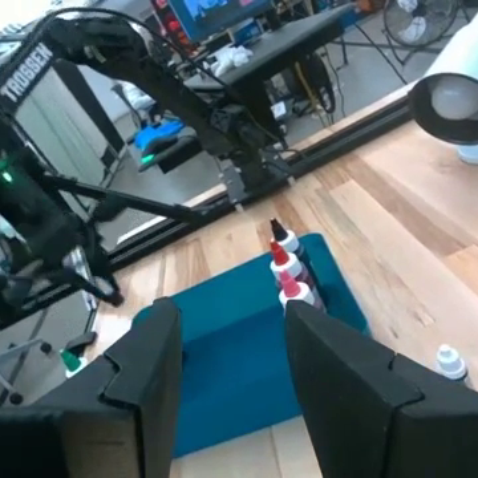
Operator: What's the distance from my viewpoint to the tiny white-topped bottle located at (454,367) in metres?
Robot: 0.313
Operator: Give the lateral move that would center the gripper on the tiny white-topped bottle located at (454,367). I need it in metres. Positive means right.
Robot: 0.181
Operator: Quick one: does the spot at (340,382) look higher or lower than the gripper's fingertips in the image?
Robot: lower
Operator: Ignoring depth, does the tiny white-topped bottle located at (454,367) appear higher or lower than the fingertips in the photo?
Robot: lower
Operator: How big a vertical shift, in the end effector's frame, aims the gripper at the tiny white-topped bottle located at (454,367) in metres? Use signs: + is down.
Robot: 0.140
